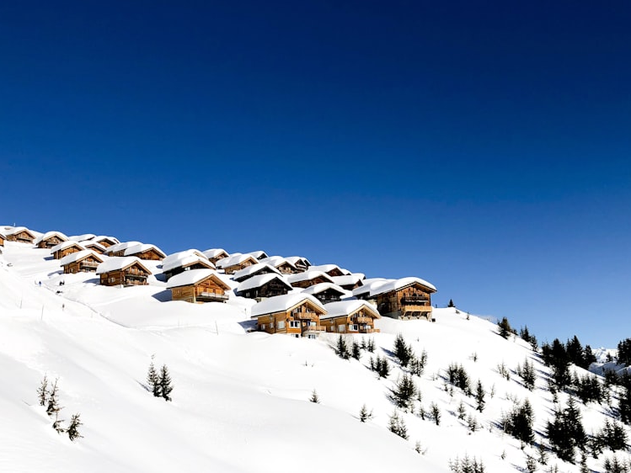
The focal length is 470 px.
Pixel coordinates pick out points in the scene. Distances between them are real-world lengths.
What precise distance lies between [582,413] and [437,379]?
16.0m

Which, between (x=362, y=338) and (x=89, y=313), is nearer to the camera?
(x=89, y=313)

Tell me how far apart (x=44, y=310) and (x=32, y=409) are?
20.5m

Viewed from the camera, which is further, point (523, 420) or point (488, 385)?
point (488, 385)

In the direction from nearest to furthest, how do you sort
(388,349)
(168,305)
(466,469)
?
(466,469) → (388,349) → (168,305)

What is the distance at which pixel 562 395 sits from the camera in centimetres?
5395

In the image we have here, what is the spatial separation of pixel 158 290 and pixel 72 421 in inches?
2583

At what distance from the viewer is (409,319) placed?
253 feet

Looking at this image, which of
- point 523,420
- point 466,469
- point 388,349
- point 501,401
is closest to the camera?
point 466,469

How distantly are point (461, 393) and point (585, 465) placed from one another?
12.4 meters

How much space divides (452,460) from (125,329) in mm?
28630

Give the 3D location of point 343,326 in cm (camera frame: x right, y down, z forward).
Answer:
(379, 1232, 6315)

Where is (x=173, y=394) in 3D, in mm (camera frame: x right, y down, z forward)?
(-8383, 9419, 27903)

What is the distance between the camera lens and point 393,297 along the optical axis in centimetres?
7949

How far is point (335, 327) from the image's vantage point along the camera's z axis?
212 ft

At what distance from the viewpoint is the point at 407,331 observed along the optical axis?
215 feet

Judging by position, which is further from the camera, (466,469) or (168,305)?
(168,305)

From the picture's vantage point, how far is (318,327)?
61637 millimetres

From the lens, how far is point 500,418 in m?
42.4

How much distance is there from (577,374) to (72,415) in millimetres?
65054

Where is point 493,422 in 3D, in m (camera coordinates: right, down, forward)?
(15.80, 16.55, 41.32)

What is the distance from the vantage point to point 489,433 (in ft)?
126

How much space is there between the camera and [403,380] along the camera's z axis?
40626mm
